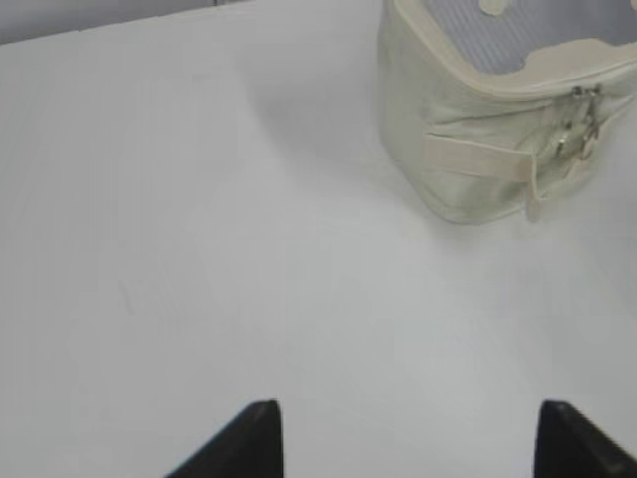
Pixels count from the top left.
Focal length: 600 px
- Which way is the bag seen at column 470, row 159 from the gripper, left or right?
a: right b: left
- a
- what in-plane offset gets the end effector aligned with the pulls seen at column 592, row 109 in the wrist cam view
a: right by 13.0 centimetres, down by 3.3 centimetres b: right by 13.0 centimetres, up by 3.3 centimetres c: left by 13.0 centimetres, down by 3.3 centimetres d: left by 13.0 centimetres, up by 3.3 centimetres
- b
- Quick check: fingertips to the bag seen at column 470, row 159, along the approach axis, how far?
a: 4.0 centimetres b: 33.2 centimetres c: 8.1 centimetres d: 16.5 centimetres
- b
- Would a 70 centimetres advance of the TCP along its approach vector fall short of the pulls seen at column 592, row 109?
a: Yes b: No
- b
